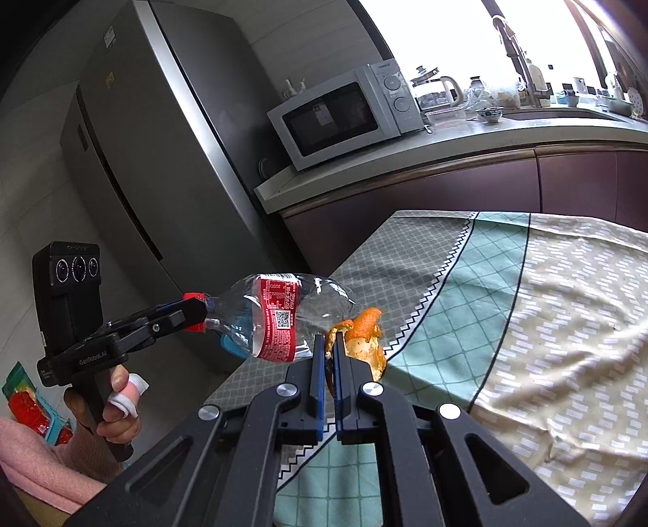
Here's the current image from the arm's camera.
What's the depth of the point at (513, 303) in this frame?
About 18.9cm.
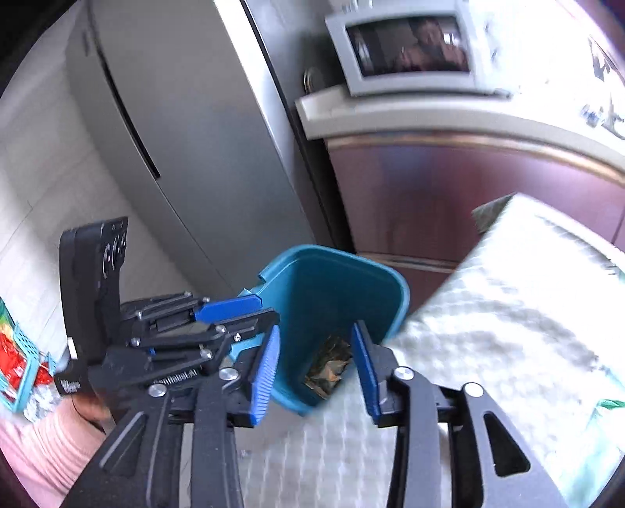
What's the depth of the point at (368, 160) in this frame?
About 43.7cm.
